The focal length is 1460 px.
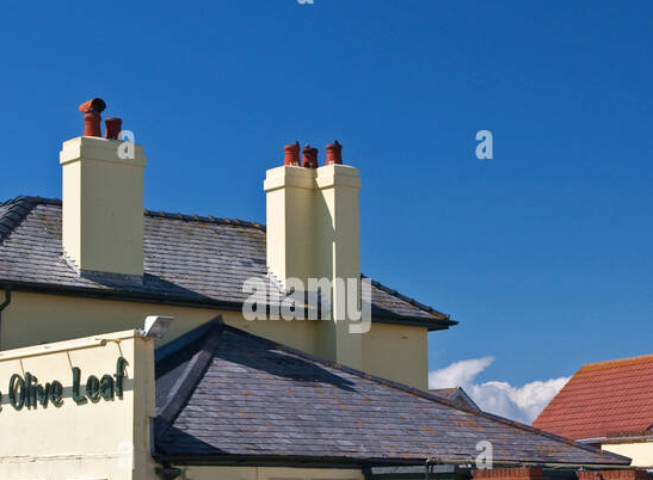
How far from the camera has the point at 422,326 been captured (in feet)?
97.1

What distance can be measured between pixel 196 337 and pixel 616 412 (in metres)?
23.2

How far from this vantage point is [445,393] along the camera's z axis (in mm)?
64862

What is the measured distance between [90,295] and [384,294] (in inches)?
304

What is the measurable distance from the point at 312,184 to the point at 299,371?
16.6ft

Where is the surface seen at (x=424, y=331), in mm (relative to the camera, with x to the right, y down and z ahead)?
(2003, 1870, 29773)

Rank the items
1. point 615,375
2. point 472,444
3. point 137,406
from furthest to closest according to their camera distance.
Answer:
point 615,375, point 472,444, point 137,406

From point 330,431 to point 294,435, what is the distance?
82cm

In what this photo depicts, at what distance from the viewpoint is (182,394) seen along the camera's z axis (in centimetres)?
2147

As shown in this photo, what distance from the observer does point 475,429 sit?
24033 millimetres

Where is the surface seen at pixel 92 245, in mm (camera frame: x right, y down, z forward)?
(-4087, 96, 25443)

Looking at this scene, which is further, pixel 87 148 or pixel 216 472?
pixel 87 148

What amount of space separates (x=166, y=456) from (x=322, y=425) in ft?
11.3

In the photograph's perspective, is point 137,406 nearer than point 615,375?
Yes

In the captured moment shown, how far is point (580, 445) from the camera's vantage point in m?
26.1

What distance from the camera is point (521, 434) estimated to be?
24.6 metres

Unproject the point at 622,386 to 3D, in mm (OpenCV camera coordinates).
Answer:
(9405, 4645, 46158)

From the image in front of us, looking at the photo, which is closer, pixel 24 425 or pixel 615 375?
pixel 24 425

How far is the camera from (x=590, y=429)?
147 ft

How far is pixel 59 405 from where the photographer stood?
68.2ft

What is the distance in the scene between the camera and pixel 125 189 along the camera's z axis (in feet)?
84.6

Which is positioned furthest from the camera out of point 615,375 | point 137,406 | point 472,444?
point 615,375

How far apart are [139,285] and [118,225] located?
1.15 m
